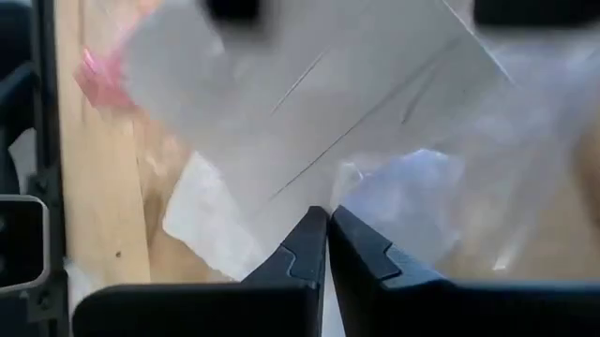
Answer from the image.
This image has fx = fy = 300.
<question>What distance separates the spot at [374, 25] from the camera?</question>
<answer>12.9 cm.</answer>
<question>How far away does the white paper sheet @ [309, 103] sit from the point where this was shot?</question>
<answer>13.6 cm.</answer>
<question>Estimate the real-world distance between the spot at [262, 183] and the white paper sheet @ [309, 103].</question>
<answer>4.2 cm.</answer>
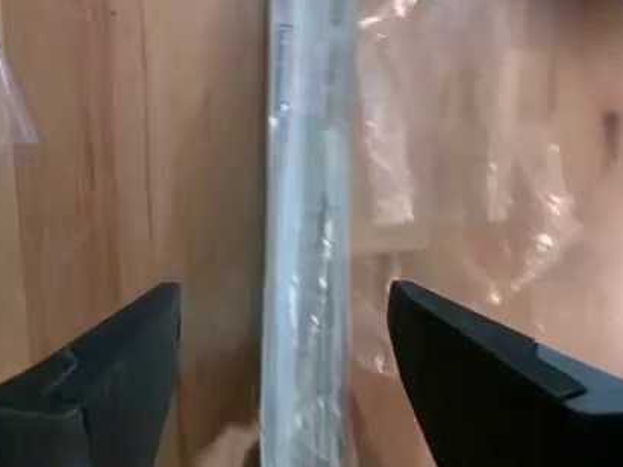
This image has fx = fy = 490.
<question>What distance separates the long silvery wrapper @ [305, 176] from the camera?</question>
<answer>15.3 cm.</answer>
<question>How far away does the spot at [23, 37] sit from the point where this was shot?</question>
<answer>12.9 cm.</answer>
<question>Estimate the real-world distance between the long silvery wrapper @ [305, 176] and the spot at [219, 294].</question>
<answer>4.7 cm.</answer>
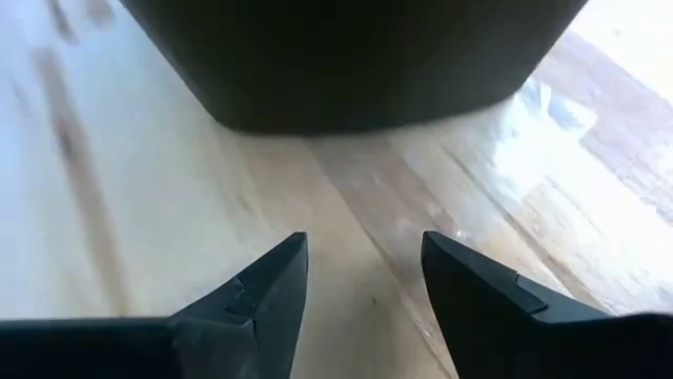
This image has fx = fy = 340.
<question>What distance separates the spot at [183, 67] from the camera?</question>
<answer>10.5 cm.</answer>
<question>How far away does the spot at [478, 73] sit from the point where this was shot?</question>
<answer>11.3 cm.</answer>
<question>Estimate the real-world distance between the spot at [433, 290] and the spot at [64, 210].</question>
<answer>13.8 cm.</answer>
